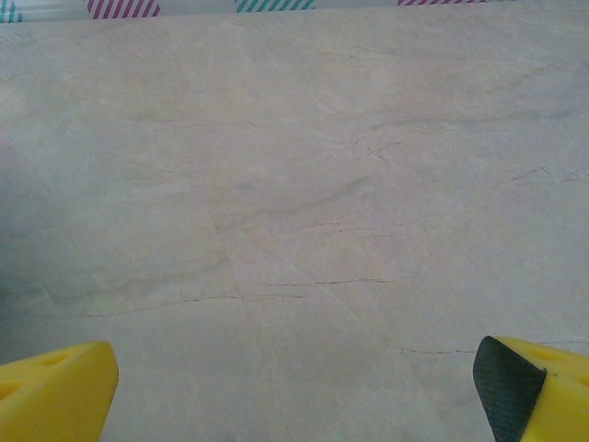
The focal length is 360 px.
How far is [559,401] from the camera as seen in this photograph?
0.066 metres

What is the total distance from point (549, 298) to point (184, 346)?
166 millimetres

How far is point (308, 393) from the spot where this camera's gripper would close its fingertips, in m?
0.064

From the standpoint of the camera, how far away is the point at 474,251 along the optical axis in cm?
17.9

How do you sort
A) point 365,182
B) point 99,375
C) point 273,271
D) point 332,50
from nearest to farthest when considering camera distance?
point 99,375 → point 273,271 → point 365,182 → point 332,50

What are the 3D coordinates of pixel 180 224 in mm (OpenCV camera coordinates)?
(-63, 1, 209)

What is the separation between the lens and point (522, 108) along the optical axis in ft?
0.799

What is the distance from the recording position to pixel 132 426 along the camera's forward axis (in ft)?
0.475

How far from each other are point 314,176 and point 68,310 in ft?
0.497

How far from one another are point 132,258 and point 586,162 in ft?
0.868

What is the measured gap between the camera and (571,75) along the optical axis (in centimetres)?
26.1

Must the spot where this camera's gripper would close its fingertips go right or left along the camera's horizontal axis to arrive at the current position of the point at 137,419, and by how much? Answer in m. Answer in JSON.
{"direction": "left", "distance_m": 0.064}

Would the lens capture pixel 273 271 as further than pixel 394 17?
No

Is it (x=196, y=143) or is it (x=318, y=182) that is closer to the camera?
(x=318, y=182)

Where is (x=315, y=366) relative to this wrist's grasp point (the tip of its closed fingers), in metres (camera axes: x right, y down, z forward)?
(0.009, 0.026, 0.060)

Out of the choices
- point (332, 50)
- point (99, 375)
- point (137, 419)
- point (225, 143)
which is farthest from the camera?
point (332, 50)

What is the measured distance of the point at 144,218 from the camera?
0.701ft

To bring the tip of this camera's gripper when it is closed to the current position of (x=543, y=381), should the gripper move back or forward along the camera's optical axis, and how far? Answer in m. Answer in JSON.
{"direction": "back", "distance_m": 0.023}

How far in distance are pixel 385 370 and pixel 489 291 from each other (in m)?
0.063

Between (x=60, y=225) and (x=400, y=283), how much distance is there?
0.652ft

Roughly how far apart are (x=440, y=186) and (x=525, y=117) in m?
0.090

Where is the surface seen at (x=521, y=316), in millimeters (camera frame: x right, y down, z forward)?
(102, 41, 157)

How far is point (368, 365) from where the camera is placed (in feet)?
0.496

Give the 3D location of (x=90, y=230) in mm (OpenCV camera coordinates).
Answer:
(-118, 5, 212)

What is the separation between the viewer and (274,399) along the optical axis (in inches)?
5.76

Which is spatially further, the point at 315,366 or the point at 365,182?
the point at 365,182

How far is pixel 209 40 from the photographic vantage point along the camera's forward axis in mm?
348
